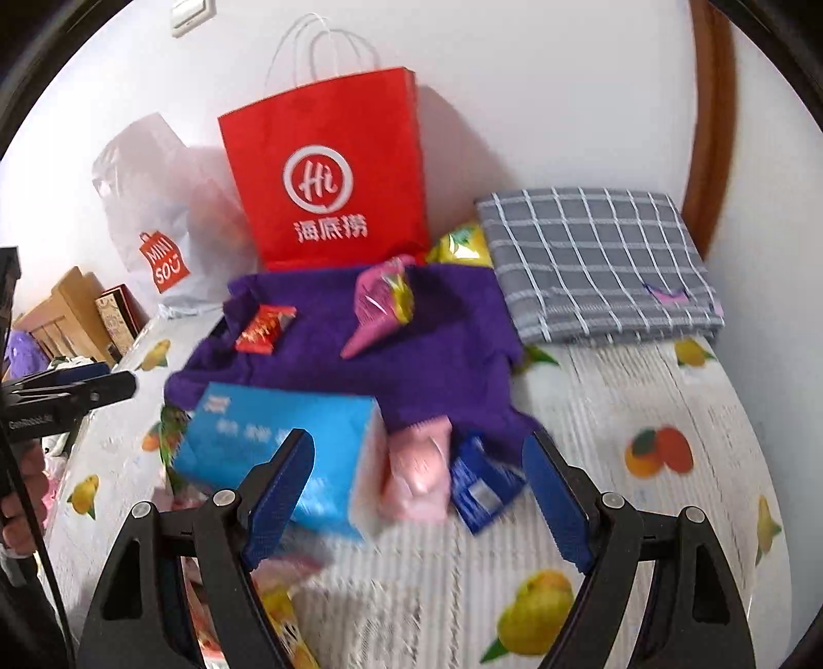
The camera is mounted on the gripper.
If someone dragged the yellow packet seen at 463,247 to the pink packet seen at 419,469, would that drag bring the object closer to the camera or farther from it? closer
To reach the pink packet seen at 419,469, does the folded grey checked cloth seen at 597,263 need to go left or right, judging by the image? left
i want the folded grey checked cloth seen at 597,263 where the yellow packet seen at 463,247 is. how far left/right, up/down and forward/back in camera terms? Use metres. left by 0.168 m, up by 0.019 m, forward by 0.037 m
In camera depth, does carrying the folded grey checked cloth seen at 597,263 to the blue box seen at 333,459 take it farther from the lens or closer to the lens? closer
Which direction, right or left, would a robot push the blue box seen at 333,459 to get it to the yellow packet seen at 463,247? right
Should the blue box seen at 333,459 go down or up in the frame in order to reach the folded grey checked cloth seen at 597,263? up
